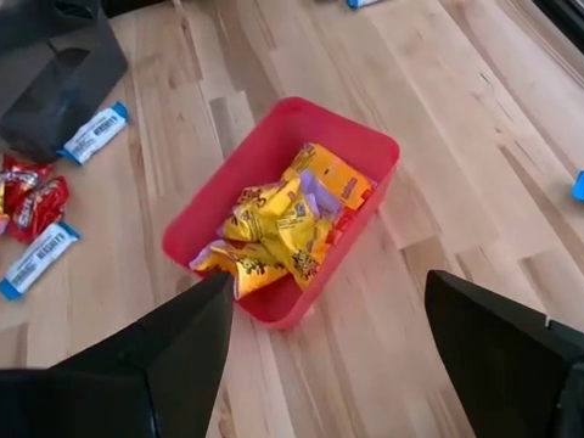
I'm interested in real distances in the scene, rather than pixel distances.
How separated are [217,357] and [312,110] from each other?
0.306 m

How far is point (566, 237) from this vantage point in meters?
0.337

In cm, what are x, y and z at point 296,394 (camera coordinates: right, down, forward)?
(0.4, 14.1, 31.4)

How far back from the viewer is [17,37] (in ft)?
1.639

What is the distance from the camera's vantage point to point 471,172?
37.9 cm

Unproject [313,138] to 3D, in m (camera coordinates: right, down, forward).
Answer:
(0.022, -0.080, 0.390)

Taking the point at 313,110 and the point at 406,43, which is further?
the point at 406,43

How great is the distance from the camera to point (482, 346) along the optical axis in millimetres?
78

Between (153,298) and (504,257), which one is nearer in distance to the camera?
(504,257)

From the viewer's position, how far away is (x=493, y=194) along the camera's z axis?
1.198 ft

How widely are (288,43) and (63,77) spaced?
0.991ft

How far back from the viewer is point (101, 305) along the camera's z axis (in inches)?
14.69

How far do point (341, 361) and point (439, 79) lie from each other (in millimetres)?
320

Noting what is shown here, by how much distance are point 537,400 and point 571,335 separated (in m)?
0.013

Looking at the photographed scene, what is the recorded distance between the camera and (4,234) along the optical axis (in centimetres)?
42.3

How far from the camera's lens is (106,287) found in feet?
1.249

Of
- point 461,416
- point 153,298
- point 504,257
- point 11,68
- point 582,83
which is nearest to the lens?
point 461,416

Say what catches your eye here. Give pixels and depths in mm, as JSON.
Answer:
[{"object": "red bin", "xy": [374, 153], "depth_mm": 353}]
